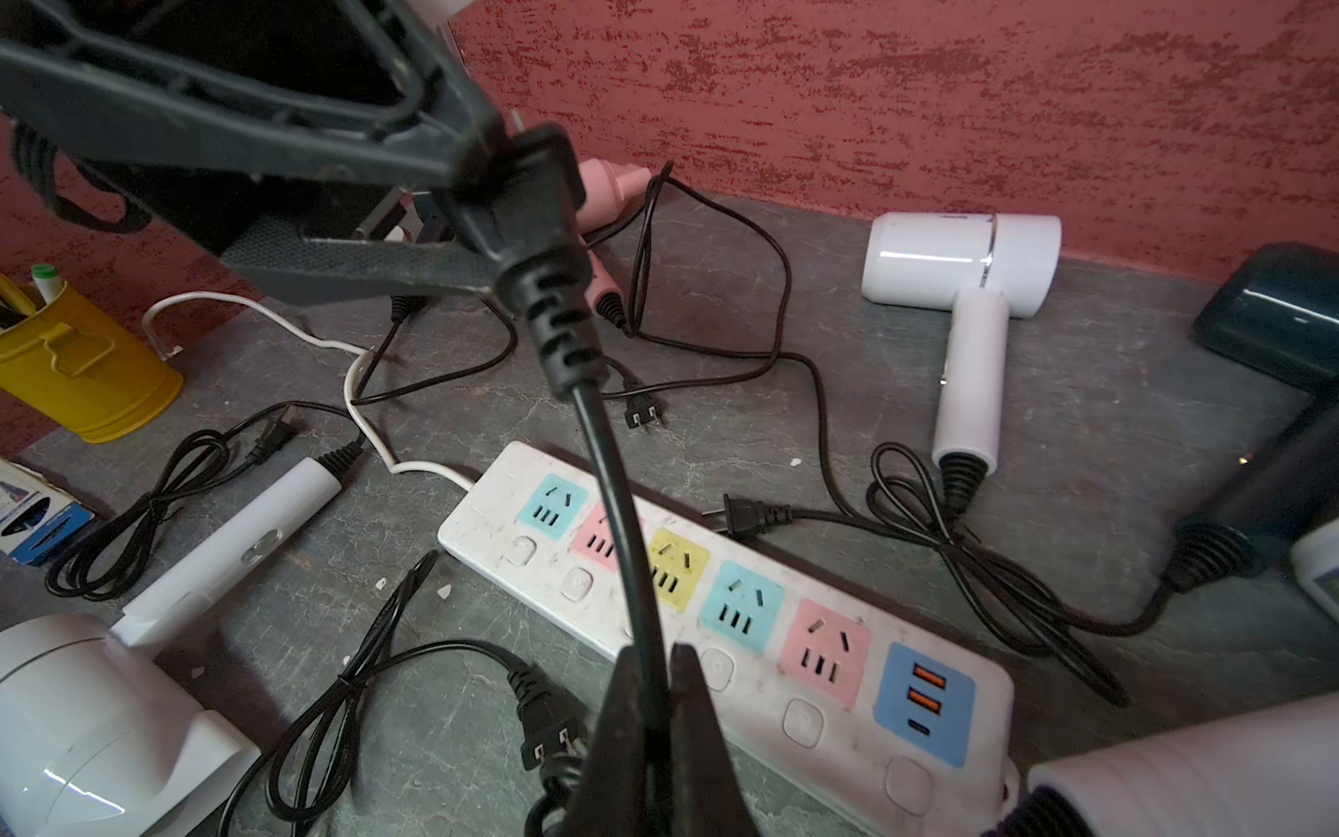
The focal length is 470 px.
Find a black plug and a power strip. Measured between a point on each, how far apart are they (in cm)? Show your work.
Black plug: at (551, 713), depth ≈ 23.4 cm
Power strip: at (872, 710), depth ≈ 20.1 cm
Difference across the image ≈ 14.7 cm
Depth difference = 23.4 - 20.1 = 3.3 cm
Total distance = √(difference across the image² + depth difference²) = √(14.7² + 3.3²) = 15.1 cm
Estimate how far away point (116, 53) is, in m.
0.073
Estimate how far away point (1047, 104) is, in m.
0.358
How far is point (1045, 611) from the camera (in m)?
0.228
